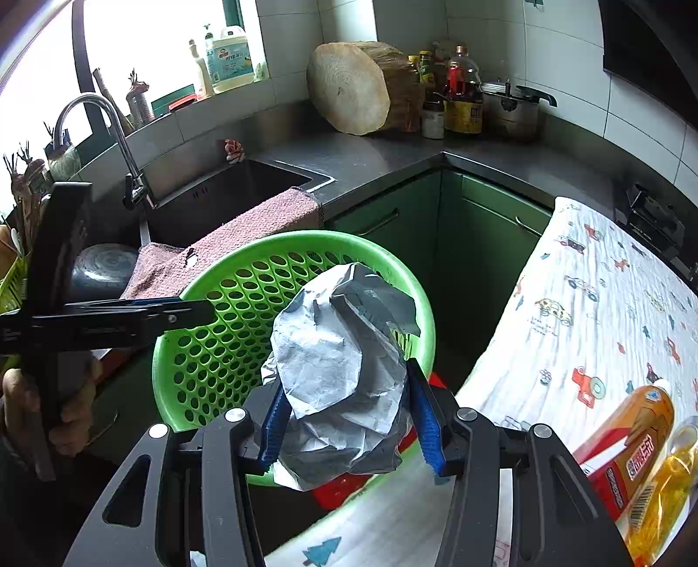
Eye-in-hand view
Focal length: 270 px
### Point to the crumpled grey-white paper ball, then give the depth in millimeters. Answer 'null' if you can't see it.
(340, 371), 88 millimeters

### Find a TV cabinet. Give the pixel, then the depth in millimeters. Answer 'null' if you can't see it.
null

